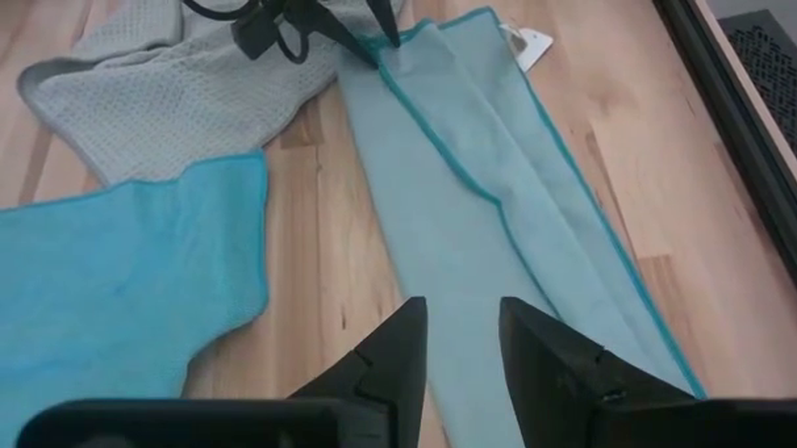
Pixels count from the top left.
### Is the pale blue microfiber towel @ (497, 231) beyond a 10 centimeters straight-line reach from the fingertips of the gripper? Return a boolean.
true

### in the photo, which way should the gripper shift sideways to get in line with the white tag?
right

### Which vertical direction in the image is the pale blue microfiber towel @ (497, 231) from the white tag? Answer up or down.
down

